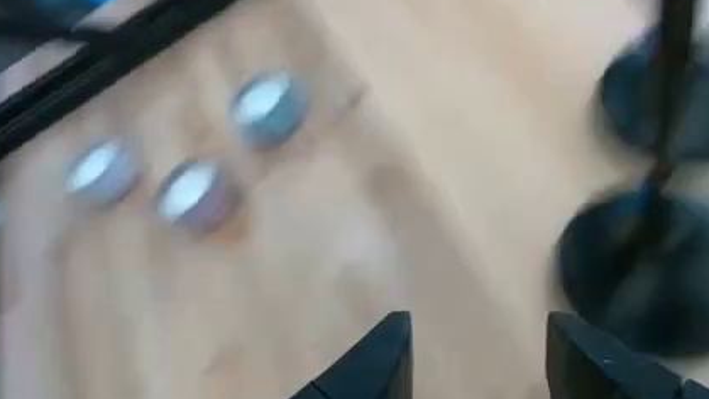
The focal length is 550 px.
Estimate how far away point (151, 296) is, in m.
0.471
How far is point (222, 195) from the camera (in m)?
0.471
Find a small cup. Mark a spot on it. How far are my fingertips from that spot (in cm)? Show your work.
Where the fingertips would meet: at (491, 342), depth ≈ 10.9 cm
Small cup: at (198, 193), depth ≈ 45.9 cm
Ahead = object depth − fingertip depth = 45.9 − 10.9 = 35.0 cm
Right of the fingertips ≈ -21.1 cm
Down from the fingertips ≈ -6.4 cm
Distance = √(ahead² + right² + down²) = √(35.0² + (-21.1)² + (-6.4)²) = 41.4 cm
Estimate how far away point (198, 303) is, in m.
0.450
